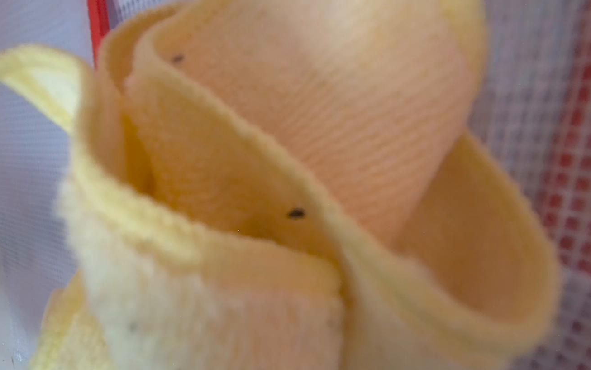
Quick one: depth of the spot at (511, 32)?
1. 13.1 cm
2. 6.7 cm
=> 2. 6.7 cm
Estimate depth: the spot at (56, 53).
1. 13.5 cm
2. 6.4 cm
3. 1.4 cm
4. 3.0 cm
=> 2. 6.4 cm
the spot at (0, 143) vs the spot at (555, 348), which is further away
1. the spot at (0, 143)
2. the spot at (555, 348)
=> 1. the spot at (0, 143)
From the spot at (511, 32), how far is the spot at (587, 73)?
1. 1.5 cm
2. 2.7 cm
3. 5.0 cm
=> 1. 1.5 cm
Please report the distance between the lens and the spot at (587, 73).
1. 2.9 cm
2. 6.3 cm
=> 2. 6.3 cm
